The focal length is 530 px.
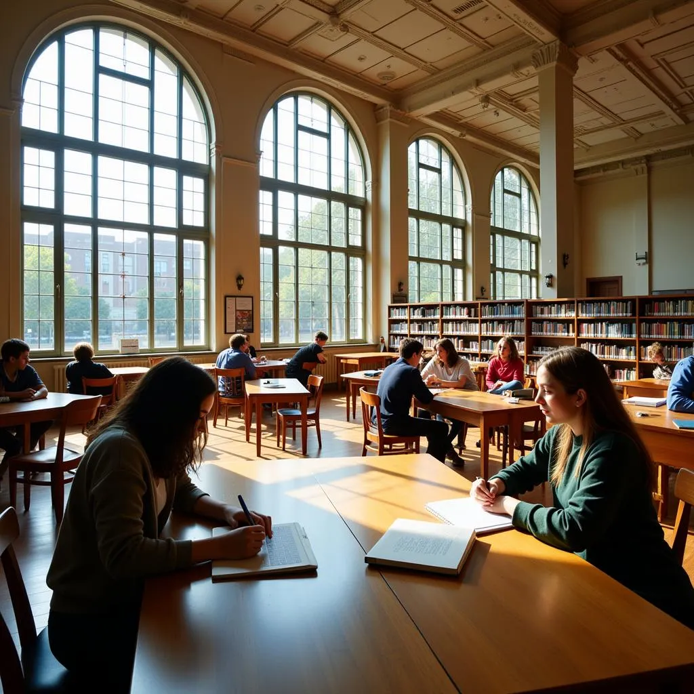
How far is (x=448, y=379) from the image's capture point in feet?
18.2

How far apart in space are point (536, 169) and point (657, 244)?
12.1 feet

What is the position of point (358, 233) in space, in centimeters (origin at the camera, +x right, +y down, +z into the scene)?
(23, -237, 1096)

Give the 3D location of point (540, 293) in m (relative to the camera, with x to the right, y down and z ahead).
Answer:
(5.50, -1.53, 14.94)

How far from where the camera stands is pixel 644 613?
1145 millimetres

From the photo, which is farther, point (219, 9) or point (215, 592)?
point (219, 9)

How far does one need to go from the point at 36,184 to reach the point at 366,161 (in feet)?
20.1

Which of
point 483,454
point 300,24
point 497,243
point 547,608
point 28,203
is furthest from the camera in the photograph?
point 497,243

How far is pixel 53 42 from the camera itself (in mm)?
7027

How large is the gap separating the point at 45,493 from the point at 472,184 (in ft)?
37.0

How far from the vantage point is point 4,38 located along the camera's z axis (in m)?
6.48

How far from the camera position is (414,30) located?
838 centimetres

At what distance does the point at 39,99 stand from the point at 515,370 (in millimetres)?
7000

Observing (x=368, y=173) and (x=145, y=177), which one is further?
(x=368, y=173)

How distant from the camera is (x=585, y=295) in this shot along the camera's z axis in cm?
1480

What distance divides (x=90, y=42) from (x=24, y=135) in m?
1.72

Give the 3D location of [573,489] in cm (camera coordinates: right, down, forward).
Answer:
(69, 44, 161)

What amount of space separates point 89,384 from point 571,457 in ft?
16.5

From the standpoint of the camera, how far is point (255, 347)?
9.15m

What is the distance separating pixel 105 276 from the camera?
766 centimetres

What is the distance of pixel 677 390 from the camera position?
3.60m

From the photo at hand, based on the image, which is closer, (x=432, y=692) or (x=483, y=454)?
(x=432, y=692)

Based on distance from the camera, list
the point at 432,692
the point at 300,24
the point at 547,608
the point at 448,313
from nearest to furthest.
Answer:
the point at 432,692
the point at 547,608
the point at 300,24
the point at 448,313
